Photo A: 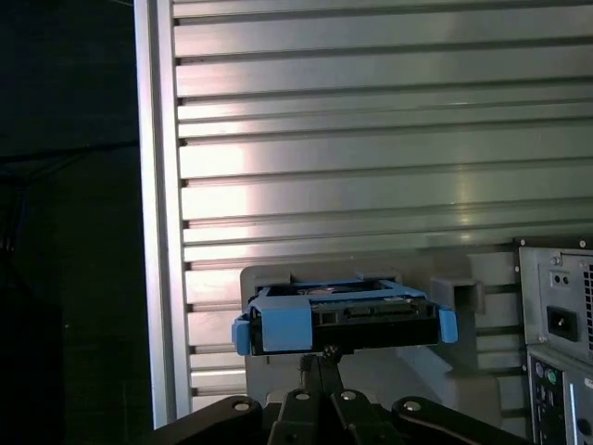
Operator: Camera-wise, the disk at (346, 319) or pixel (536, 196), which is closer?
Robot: The disk at (346, 319) and pixel (536, 196) differ in depth, and the closer of them is the disk at (346, 319).
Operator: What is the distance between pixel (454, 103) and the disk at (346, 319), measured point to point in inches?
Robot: A string stretched from pixel (454, 103) to the disk at (346, 319) would measure 10.4in.
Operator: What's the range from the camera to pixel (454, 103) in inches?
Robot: Relative to the camera, pixel (454, 103) sits at a depth of 13.9in.
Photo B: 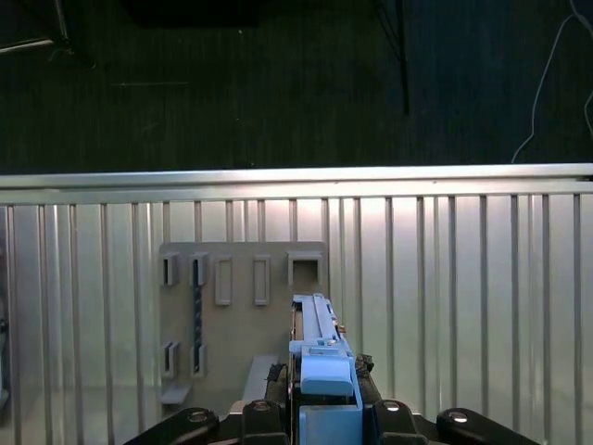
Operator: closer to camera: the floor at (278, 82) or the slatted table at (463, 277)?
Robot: From the camera's viewpoint, the closer of the floor at (278, 82) and the slatted table at (463, 277) is the slatted table.
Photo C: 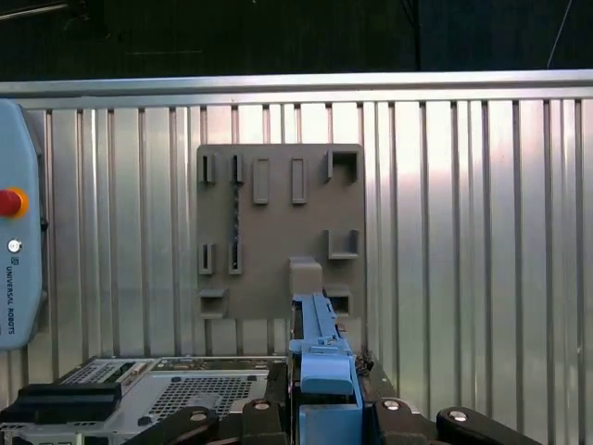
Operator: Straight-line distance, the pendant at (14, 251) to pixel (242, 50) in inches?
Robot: From the pendant at (14, 251) to pixel (242, 50) it is 41.8in.
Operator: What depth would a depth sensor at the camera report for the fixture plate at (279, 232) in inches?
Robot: The fixture plate at (279, 232) is at a depth of 17.8in.
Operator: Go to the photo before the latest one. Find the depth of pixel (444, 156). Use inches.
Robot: The range from the camera to pixel (444, 156) is 50.0in.
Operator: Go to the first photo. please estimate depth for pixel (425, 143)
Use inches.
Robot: The camera sees pixel (425, 143) at a depth of 13.8in.
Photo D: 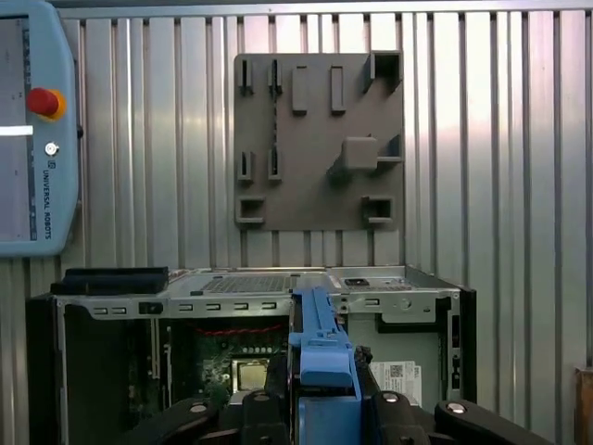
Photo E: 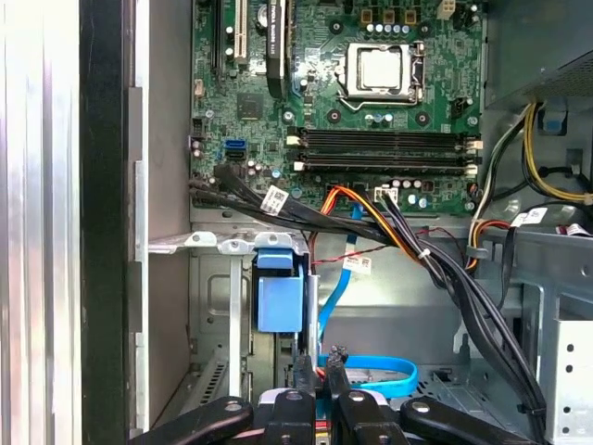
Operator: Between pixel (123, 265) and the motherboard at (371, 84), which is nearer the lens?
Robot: Looking at the motherboard at (371, 84) and pixel (123, 265), the camera sits closer to pixel (123, 265).
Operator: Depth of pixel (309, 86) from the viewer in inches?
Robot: From the look of it, pixel (309, 86) is 12.1in from the camera.
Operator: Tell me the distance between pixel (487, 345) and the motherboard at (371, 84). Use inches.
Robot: The 3D distance between pixel (487, 345) and the motherboard at (371, 84) comes to 8.4in.
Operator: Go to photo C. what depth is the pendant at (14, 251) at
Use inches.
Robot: Measured from the camera, the pendant at (14, 251) is 16.5in away.
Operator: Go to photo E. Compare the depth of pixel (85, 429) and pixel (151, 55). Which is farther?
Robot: Ranking pixel (85, 429) and pixel (151, 55) by depth, the farther comes out as pixel (151, 55).
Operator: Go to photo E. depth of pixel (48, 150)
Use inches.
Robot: Pixel (48, 150) sits 12.8in from the camera.
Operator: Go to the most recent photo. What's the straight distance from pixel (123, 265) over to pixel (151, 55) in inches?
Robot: Between pixel (123, 265) and pixel (151, 55), the distance is 5.4in.
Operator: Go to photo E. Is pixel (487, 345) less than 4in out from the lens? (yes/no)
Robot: No
